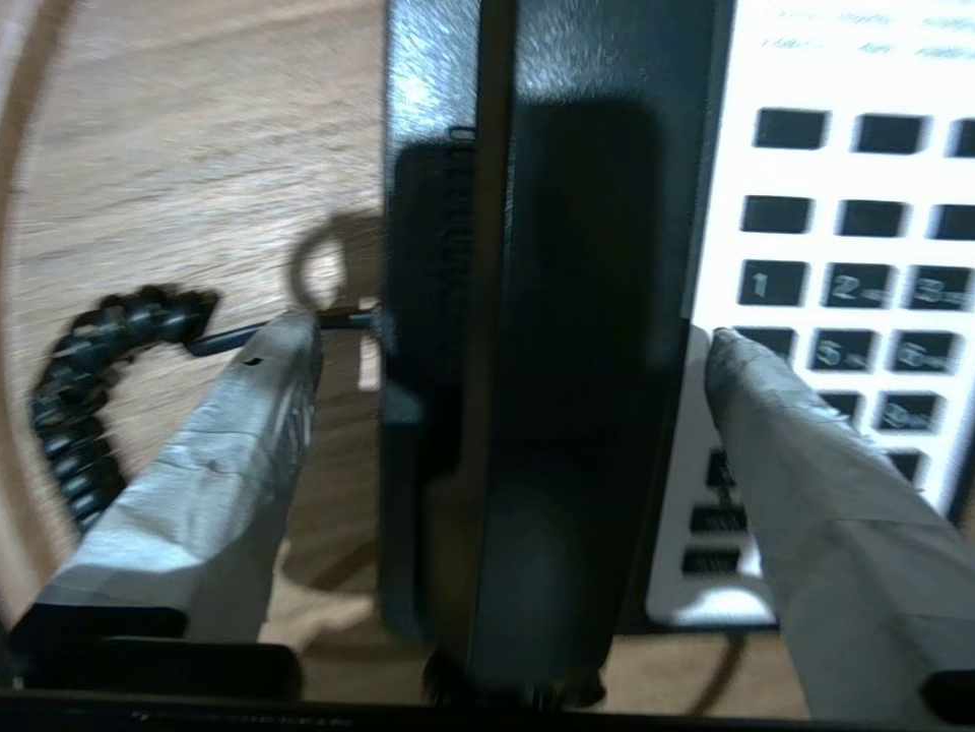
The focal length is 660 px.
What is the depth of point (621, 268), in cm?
11.7
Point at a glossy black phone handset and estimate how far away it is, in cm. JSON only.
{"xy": [572, 356], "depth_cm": 11.9}
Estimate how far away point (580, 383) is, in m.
0.121
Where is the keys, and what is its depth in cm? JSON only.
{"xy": [879, 286], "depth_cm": 15.9}
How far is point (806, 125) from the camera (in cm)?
14.8
